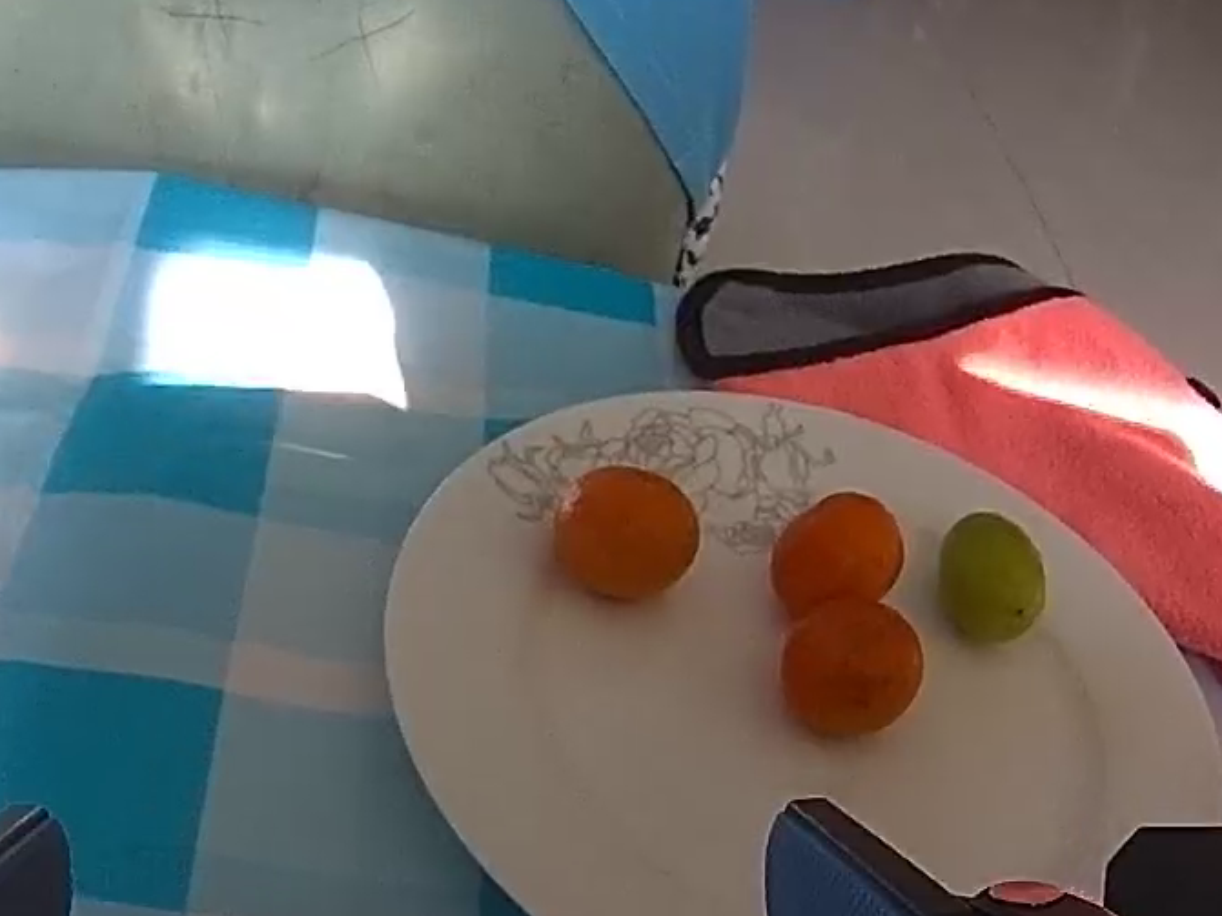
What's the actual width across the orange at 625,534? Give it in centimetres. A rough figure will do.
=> 3 centimetres
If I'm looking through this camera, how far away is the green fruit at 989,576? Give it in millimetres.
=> 318 millimetres
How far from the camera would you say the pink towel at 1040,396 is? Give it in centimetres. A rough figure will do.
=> 39 centimetres
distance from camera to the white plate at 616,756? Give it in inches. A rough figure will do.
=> 11 inches
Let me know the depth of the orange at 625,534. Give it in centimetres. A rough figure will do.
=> 31 centimetres
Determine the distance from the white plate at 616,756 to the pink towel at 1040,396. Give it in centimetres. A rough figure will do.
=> 20 centimetres
